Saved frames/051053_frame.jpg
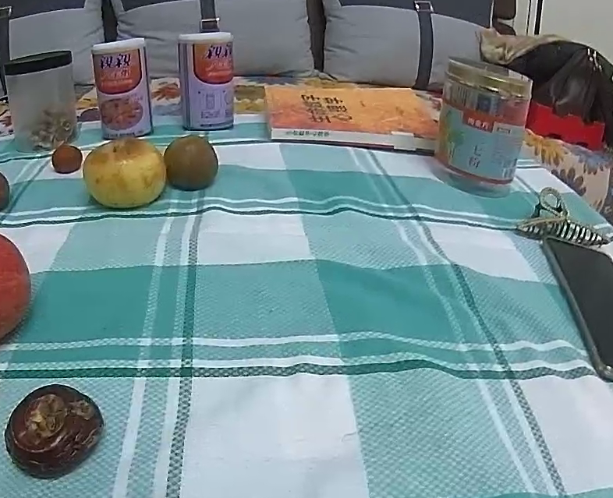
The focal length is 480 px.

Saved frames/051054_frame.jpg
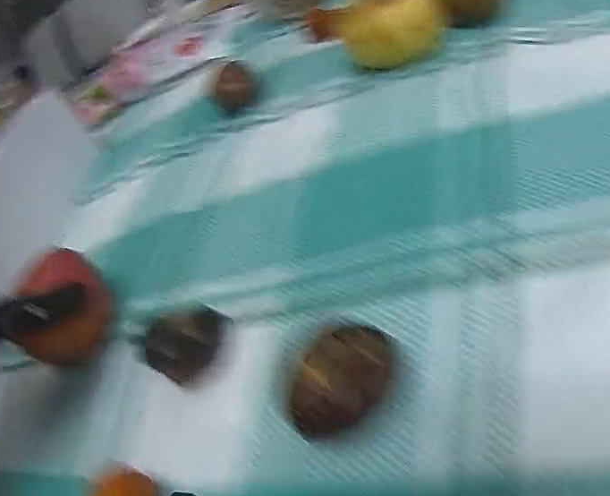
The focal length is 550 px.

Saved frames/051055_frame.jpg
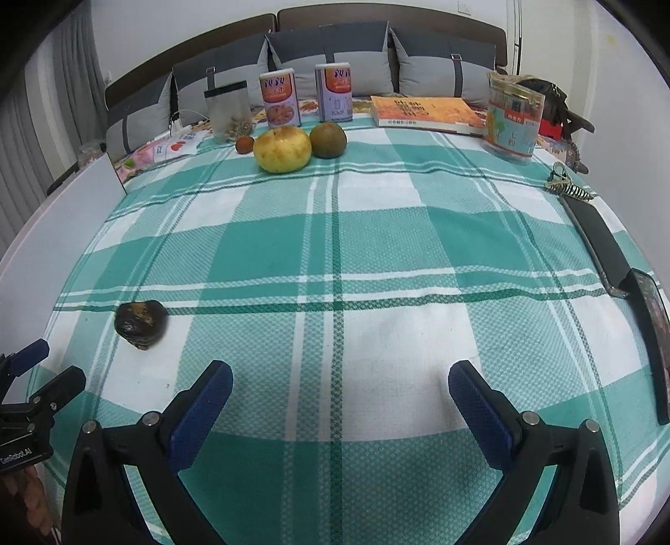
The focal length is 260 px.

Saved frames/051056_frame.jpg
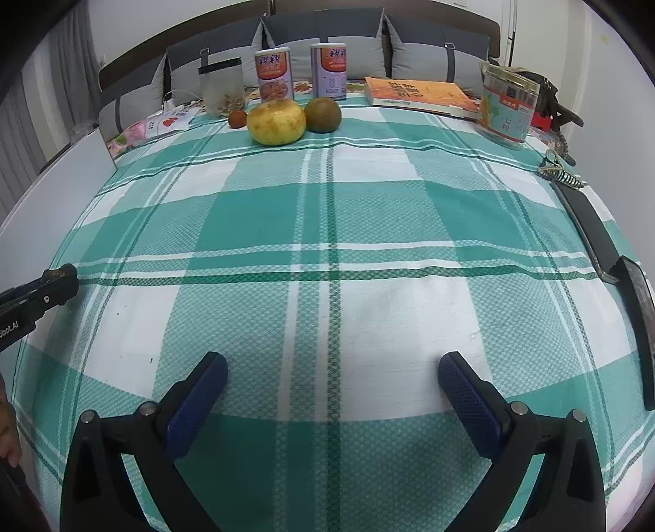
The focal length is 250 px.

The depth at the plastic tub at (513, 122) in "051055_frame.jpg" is 24.8 cm.
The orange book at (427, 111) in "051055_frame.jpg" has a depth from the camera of 37.2 cm.
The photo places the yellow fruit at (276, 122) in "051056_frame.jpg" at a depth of 22.4 cm.
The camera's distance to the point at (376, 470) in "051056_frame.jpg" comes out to 8.3 cm.
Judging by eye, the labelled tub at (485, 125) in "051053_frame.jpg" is 44.0 cm from the camera.
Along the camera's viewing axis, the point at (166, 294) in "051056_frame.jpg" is 14.0 cm out.
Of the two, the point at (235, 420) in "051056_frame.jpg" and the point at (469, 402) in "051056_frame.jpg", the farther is the point at (235, 420) in "051056_frame.jpg".
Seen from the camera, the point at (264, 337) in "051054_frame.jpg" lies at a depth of 23.7 cm.
